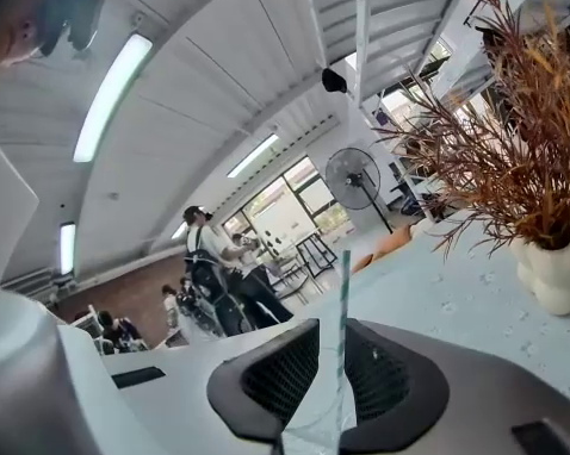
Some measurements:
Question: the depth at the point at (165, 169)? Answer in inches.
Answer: 108.8 inches.

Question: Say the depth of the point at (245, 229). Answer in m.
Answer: 5.146 meters from the camera.

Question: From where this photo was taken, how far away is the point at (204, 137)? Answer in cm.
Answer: Estimated at 267.9 centimeters.

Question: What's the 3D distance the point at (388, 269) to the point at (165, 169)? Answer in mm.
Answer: They're about 3418 millimeters apart.

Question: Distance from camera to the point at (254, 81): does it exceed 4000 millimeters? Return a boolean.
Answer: false

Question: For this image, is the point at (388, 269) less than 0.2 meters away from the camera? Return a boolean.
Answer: false

